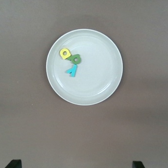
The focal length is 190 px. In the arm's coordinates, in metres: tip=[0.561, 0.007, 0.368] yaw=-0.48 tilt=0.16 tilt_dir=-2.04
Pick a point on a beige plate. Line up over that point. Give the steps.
Beige plate: pixel (94, 87)
Spot straight below the gripper: (85, 81)
Error right in the picture ≈ 0.026 m
Error up in the picture ≈ -0.015 m
Picture right, in the arm's axes = (cos(yaw), sin(yaw)) = (cos(-0.48), sin(-0.48)) = (0.887, -0.462)
Picture up, in the arm's axes = (-sin(yaw), cos(yaw)) = (0.462, 0.887)
Move = error right × picture right + error up × picture up = 0.026 × (0.887, -0.462) + (-0.015) × (0.462, 0.887) = (0.016, -0.025) m
New position = tip + move = (0.561, 0.007) + (0.016, -0.025) = (0.577, -0.018) m
Distance to move = √(0.016² + (-0.025)²) = 0.030 m
Lined up before moving (within 0.02 m)? 0.030 ≥ 0.02, so no
